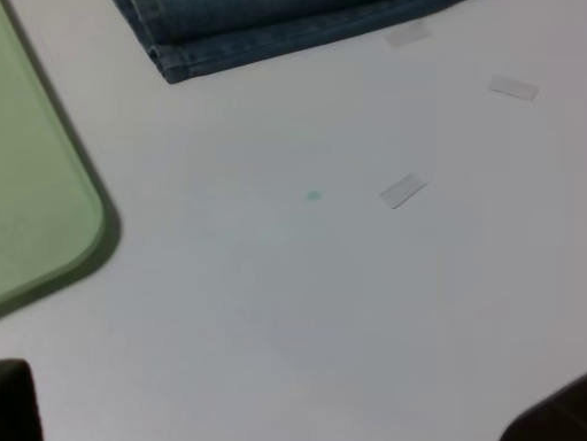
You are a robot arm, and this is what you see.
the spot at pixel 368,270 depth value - 14 inches
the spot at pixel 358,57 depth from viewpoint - 17 inches
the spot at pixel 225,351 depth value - 13 inches
